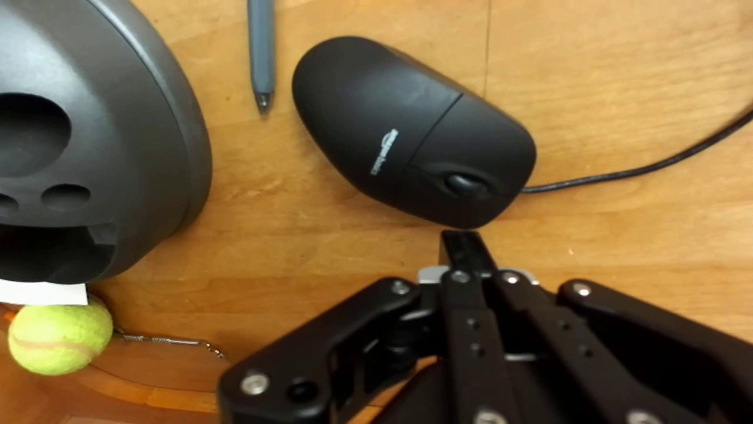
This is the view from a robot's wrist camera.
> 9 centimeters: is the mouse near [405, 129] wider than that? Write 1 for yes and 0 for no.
0
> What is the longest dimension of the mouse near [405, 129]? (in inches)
4.1 inches
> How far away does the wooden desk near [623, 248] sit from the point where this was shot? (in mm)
197 millimeters
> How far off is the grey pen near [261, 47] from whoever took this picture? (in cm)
18.1 centimeters
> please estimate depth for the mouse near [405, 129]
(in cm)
16.2 centimeters
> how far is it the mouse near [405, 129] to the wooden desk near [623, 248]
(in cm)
11.7 centimeters
